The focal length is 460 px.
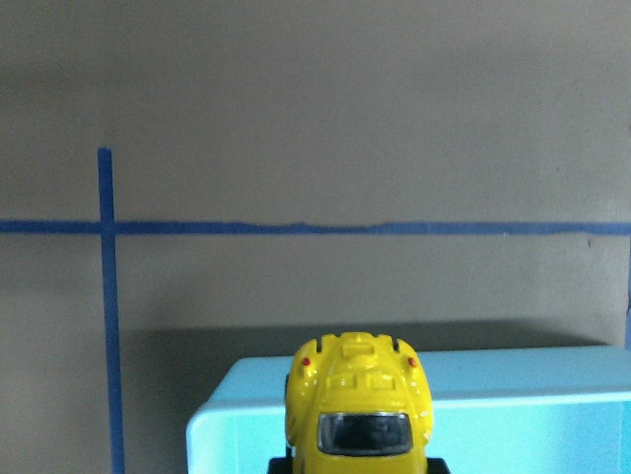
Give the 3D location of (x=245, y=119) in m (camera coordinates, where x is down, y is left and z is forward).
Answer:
(-0.084, 0.052, 0.331)

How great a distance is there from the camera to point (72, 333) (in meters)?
0.338

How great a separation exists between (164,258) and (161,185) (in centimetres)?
5.3

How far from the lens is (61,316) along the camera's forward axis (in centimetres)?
33.7

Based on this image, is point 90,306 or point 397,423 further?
point 90,306

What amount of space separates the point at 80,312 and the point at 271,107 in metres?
0.207

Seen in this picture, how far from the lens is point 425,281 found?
344 millimetres

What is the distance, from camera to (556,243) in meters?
0.346

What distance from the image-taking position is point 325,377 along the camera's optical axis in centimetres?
13.6

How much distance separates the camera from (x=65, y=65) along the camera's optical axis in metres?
0.323

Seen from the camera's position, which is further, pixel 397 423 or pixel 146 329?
pixel 146 329

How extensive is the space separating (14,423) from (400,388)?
0.342 m

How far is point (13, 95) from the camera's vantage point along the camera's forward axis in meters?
0.323

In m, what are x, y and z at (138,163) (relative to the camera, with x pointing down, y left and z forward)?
(-0.052, 0.129, 0.330)

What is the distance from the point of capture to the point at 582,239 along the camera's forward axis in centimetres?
34.7

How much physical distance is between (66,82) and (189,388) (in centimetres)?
24.0

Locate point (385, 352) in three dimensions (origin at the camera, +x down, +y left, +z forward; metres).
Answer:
(0.036, -0.021, 0.142)

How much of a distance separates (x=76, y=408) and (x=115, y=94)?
23.5cm

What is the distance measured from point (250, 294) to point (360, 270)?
0.084 metres

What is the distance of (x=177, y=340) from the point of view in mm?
341

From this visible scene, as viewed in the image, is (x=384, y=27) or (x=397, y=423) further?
(x=384, y=27)
